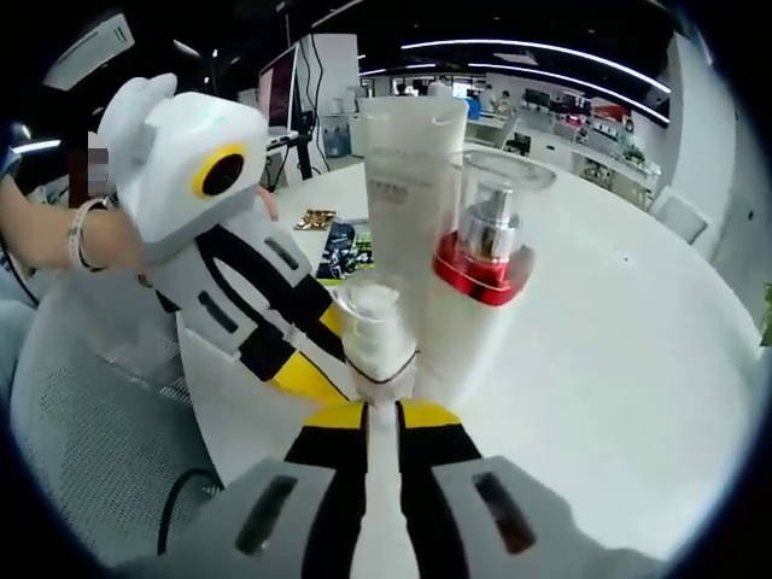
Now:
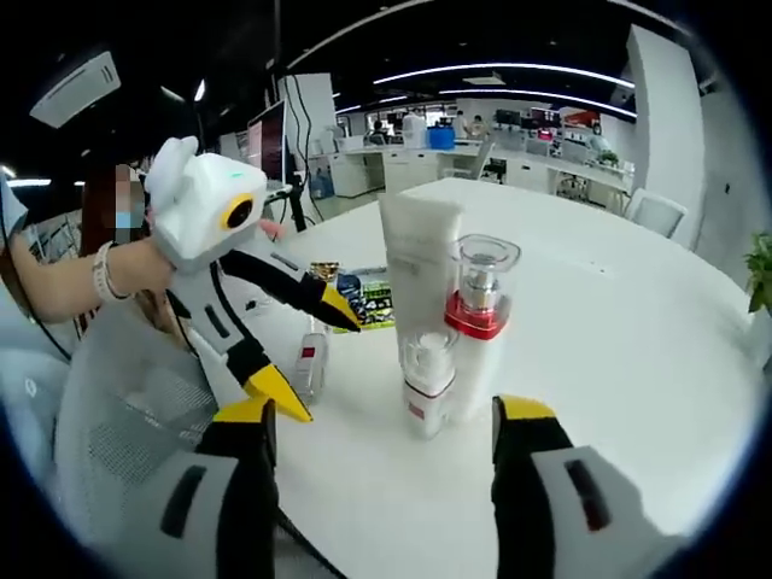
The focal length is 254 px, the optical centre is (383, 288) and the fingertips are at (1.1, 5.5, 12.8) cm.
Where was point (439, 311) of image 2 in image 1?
[428, 255]
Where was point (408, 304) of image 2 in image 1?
[386, 244]
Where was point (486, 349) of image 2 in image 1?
[493, 318]
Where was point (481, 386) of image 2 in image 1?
[480, 371]
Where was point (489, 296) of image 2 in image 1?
[504, 235]
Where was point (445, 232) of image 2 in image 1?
[445, 138]
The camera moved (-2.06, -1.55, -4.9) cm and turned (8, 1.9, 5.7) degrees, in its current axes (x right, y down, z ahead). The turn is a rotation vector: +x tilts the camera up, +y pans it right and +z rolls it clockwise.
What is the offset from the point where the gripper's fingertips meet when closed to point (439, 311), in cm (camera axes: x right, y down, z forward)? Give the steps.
Same point in image 1: (428, 255)
Lens distortion: small
With the camera's turn undone = (428, 255) rotated by (-8, -1.9, -5.7) degrees = (417, 287)
Shift in y = 287 - 311 = -24 px
Pixels from centre = 287 - 288 = -1 px
Depth = (focal length · move down - pixels from centre · move ahead) / shift = (254 · (-1.55) - (-1) · (-4.9)) / (-24) = (-393.7 - 4.9) / (-24) = -398.6 / (-24) = 16.6 cm
Right of the camera = (x - centre x) · depth / focal length = (439 - 383) · 16.6 / 254 = 3.7 cm
Down from the camera = (y - centre y) · depth / focal length = (311 - 288) · 16.6 / 254 = 1.5 cm
From the fingertips = (right, down, depth) - fingertips = (3.7, 1.5, 16.6) - (1.1, 5.5, 12.8) = (2.6, -4.0, 3.8) cm
Between the fingers? no
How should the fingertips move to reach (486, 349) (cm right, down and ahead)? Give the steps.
Same point in image 1: (493, 318)
Lens distortion: small
With the camera's turn undone = (493, 318) rotated by (-8, -1.9, -5.7) degrees = (490, 343)
Shift in y = 343 - 349 = -6 px, too small to triangulate
Depth ≈ 14.4 cm
Right of the camera ≈ 6.3 cm
Down from the camera ≈ 3.7 cm
From the fingertips = (right, down, depth) - fingertips = (6.3, 3.7, 14.4) - (1.1, 5.5, 12.8) = (5.2, -1.8, 1.6) cm
Between the fingers? no
